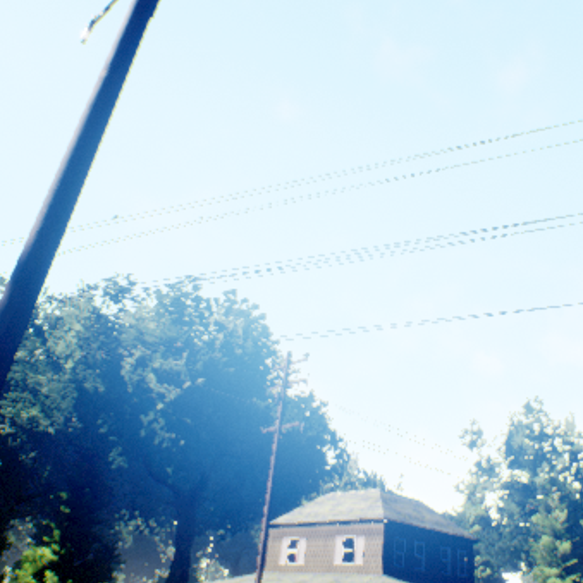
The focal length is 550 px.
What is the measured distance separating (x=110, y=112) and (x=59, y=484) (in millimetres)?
77739

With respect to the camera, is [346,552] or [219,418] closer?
[346,552]

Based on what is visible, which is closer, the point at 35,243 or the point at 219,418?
the point at 35,243

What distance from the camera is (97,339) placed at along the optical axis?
6953 centimetres

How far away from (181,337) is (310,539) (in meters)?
32.0

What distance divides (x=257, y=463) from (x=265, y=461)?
4.46 feet

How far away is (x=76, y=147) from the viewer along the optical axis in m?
4.83

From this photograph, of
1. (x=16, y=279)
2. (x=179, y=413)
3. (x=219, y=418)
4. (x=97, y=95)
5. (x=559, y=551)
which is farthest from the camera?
(x=559, y=551)

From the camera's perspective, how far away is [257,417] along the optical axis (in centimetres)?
5931

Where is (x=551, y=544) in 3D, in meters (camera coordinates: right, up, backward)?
(32.84, -31.85, -65.46)

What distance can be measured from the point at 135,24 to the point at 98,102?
3.62 ft

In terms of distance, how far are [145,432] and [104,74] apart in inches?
2230

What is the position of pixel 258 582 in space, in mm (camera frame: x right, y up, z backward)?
(-942, -9637, -18554)

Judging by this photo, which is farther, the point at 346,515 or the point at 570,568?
the point at 570,568

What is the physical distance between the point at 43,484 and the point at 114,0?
74.4 meters

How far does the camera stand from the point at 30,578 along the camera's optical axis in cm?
5897

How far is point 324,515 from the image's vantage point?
3644 centimetres

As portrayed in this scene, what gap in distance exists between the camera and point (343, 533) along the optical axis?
112 ft

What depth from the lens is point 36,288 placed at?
168 inches

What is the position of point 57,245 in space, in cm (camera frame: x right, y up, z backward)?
(-174, 35, -449)

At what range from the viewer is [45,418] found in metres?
64.3

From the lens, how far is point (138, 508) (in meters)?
71.8

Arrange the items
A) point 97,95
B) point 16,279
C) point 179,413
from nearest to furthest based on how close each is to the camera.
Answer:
point 16,279 < point 97,95 < point 179,413
